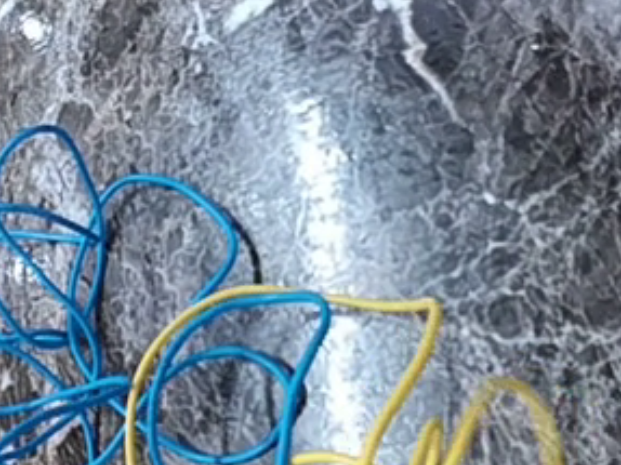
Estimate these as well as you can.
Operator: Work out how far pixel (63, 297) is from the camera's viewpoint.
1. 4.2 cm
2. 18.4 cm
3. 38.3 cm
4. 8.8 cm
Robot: 2
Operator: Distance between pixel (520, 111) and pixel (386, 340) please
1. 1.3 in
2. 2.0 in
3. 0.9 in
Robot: 2
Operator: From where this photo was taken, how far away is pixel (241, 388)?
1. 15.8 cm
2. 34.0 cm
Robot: 1
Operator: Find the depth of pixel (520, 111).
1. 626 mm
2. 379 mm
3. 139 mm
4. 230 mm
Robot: 3
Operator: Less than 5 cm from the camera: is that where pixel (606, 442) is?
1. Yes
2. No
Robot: 2
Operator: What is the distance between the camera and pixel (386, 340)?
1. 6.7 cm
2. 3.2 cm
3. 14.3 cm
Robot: 3
